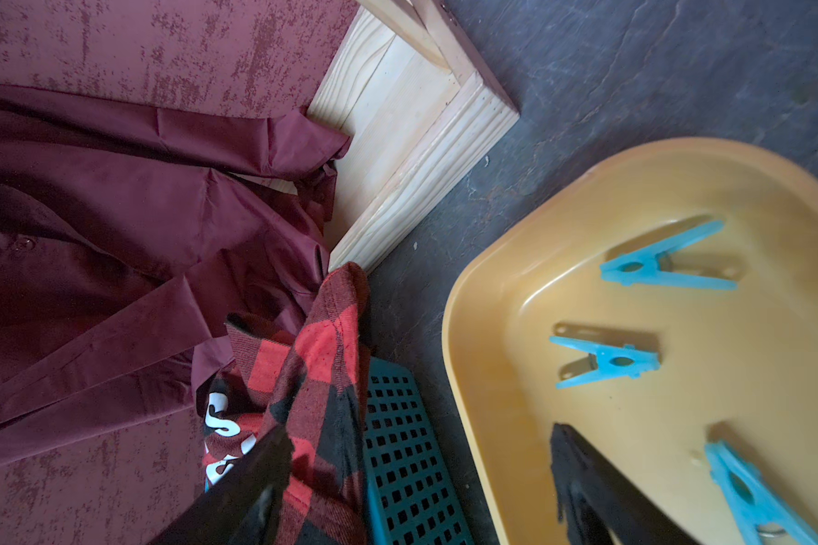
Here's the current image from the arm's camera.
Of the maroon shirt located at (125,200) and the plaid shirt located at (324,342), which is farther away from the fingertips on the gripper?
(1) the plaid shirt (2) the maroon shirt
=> 2
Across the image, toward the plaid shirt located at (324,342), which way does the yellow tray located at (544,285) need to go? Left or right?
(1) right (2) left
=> 2
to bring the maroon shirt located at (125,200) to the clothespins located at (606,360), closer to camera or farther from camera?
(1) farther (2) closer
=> 2
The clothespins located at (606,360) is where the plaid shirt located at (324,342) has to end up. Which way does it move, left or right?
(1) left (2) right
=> 2
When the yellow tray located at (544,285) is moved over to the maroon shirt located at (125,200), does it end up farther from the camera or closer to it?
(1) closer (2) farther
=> 2
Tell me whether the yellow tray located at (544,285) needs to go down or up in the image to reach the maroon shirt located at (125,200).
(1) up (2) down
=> 1
